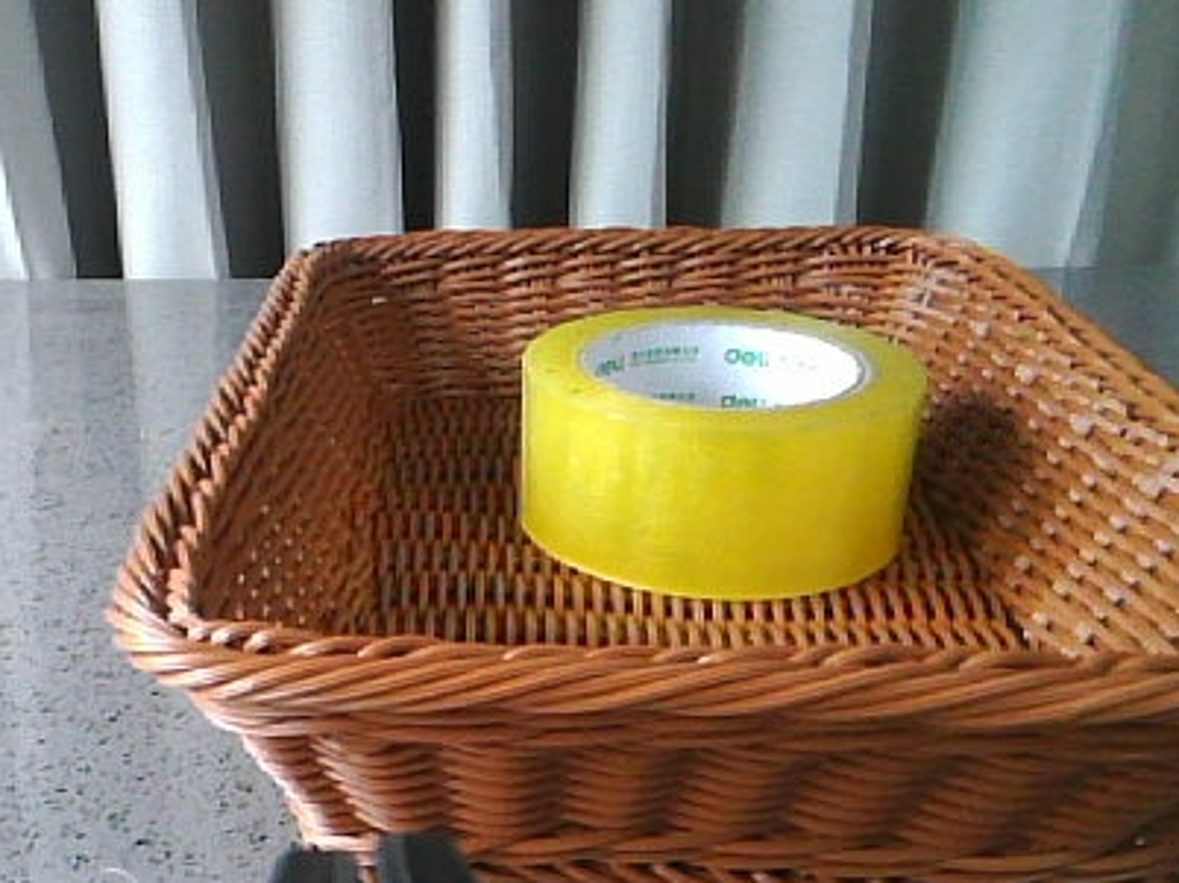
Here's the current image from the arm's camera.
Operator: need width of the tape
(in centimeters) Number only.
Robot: 10.6
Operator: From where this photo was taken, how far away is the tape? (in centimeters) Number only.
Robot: 37.5
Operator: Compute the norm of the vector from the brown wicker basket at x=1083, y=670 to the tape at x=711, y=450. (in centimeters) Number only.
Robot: 14.4
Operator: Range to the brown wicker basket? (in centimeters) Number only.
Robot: 24.3
